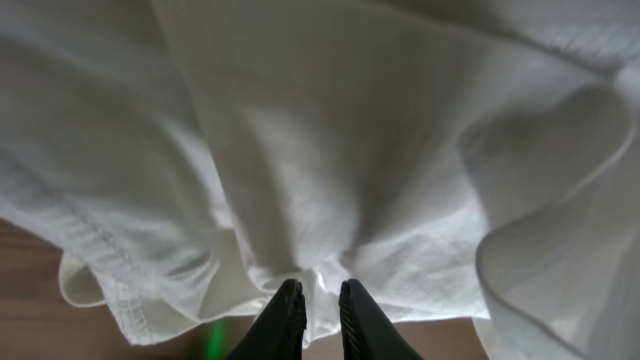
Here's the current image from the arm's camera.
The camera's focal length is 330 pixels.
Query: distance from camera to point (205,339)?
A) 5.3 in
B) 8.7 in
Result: B)
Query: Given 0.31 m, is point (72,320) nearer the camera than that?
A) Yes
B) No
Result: A)
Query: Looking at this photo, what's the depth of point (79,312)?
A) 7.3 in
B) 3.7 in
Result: A)
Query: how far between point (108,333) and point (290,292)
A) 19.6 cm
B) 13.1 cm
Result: A)
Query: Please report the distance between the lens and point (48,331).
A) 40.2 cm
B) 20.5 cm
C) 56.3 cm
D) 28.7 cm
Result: B)
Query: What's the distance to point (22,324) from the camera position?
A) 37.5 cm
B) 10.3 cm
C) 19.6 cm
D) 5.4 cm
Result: C)
